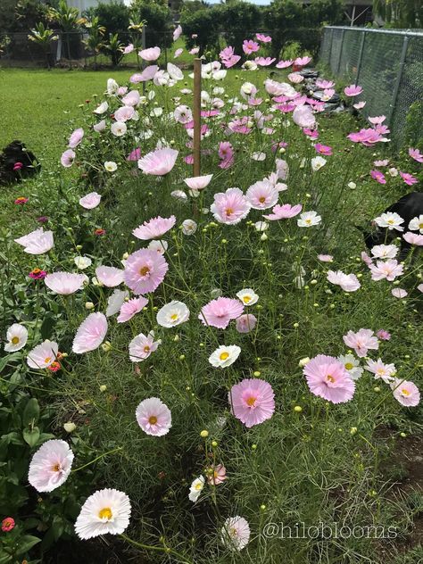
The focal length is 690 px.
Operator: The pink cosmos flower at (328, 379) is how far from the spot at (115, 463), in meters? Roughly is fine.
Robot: ~0.38 meters
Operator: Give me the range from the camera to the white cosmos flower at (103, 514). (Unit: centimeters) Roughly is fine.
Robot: ~86 centimeters
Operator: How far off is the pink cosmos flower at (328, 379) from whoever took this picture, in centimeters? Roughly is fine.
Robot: ~90 centimeters
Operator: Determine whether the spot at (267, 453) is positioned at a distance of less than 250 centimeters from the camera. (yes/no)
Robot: Yes
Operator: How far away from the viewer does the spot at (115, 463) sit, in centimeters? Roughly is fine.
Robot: ~106 centimeters
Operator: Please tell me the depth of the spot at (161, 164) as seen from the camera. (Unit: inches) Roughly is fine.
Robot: ~44 inches
